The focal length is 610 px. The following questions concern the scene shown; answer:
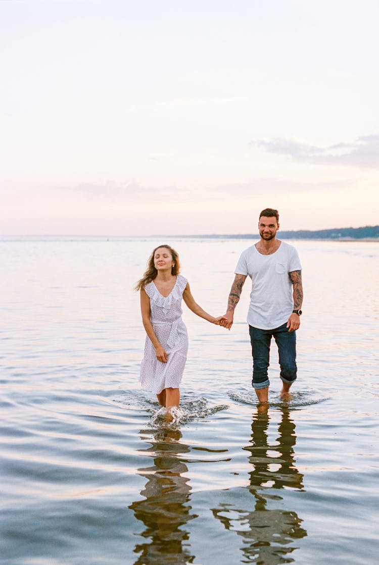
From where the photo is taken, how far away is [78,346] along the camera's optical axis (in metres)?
11.6

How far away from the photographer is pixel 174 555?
3775 mm

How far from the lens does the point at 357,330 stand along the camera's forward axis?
13.9m

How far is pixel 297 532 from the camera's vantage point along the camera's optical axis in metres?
4.10

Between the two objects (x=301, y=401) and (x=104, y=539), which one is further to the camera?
(x=301, y=401)

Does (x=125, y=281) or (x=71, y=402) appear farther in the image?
(x=125, y=281)

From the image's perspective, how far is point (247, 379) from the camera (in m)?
9.27

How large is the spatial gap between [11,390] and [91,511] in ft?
13.5

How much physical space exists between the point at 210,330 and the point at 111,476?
9.35 meters

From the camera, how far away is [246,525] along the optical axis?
4.19m

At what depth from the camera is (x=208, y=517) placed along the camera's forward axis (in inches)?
169

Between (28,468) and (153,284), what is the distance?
8.22 ft

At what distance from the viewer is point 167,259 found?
6793 millimetres

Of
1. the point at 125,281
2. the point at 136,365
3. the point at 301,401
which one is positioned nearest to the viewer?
the point at 301,401

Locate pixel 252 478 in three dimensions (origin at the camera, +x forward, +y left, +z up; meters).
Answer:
(5.08, -0.53, -1.64)

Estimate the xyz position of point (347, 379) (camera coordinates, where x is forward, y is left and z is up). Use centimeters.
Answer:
(913, -238, -146)

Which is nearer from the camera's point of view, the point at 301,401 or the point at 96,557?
the point at 96,557

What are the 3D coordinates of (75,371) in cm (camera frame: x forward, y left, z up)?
(948, 179, -139)

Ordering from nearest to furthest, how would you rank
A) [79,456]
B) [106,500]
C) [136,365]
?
1. [106,500]
2. [79,456]
3. [136,365]

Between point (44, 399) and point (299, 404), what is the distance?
3250 mm

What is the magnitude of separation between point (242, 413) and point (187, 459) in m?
1.84

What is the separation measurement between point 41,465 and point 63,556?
1.65 metres

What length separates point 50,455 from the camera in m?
5.66
